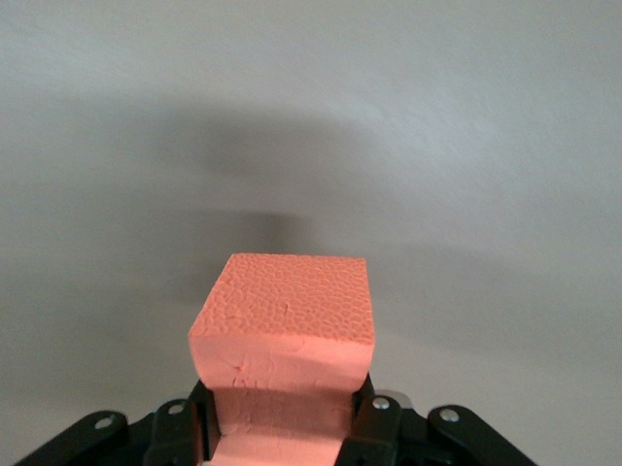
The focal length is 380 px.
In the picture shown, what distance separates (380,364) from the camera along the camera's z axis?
0.950ft

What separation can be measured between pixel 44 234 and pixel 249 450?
240mm

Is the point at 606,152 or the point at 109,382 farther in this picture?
the point at 109,382

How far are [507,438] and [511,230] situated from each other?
174 millimetres

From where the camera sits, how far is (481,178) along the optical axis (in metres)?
0.248

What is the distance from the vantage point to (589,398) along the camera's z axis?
286 mm

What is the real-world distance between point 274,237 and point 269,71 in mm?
110

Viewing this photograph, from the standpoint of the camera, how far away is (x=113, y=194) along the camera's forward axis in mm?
268

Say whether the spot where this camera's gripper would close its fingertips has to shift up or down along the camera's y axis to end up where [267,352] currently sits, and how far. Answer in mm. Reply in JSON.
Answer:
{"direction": "up", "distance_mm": 21}

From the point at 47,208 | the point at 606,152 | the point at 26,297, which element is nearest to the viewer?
the point at 606,152

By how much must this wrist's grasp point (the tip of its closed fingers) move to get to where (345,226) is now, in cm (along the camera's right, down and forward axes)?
(3.3, -6.5, 9.9)

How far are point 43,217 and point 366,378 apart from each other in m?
0.269

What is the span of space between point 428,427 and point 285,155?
0.188 metres

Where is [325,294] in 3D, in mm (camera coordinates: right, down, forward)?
(4, 23, 142)

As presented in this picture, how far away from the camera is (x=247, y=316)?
0.420 feet

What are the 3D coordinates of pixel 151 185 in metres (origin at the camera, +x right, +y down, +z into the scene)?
(-0.115, -0.034, 0.264)

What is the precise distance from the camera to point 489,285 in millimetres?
267

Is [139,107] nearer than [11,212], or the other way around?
[139,107]

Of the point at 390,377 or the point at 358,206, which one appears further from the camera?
the point at 390,377

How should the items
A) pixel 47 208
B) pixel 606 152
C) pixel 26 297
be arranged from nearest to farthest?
pixel 606 152, pixel 47 208, pixel 26 297

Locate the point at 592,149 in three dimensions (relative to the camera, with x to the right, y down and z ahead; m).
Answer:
(0.179, -0.054, 0.239)

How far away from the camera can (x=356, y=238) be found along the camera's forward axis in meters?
0.265

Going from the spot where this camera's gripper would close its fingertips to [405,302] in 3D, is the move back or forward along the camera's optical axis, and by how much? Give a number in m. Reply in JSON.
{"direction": "forward", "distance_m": 0.111}

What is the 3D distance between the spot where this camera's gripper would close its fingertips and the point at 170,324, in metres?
0.164

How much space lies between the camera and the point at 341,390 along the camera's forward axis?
128 millimetres

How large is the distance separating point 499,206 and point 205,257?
209mm

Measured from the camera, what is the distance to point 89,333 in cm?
30.0
